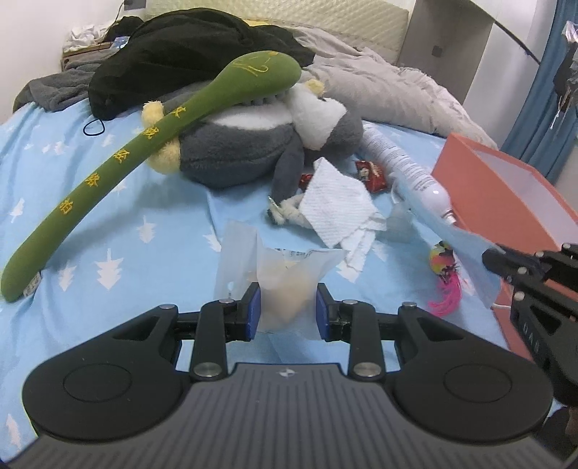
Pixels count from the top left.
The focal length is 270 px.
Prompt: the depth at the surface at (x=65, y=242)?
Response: 21.6 cm

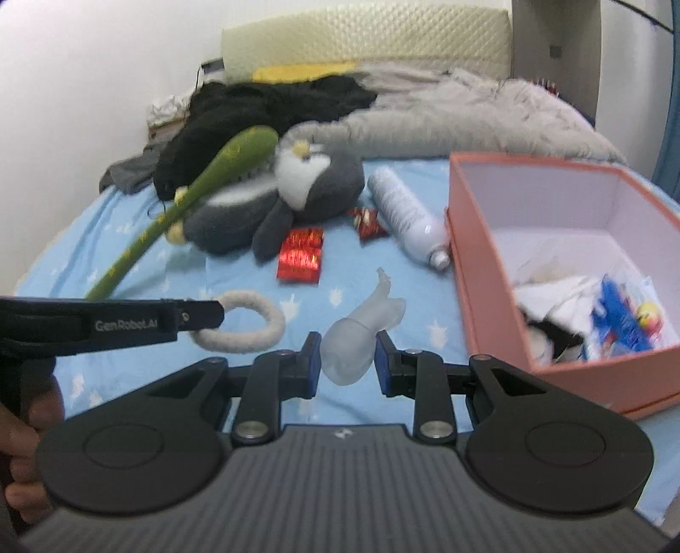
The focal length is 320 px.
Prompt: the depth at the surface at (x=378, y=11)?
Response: 143.1 cm

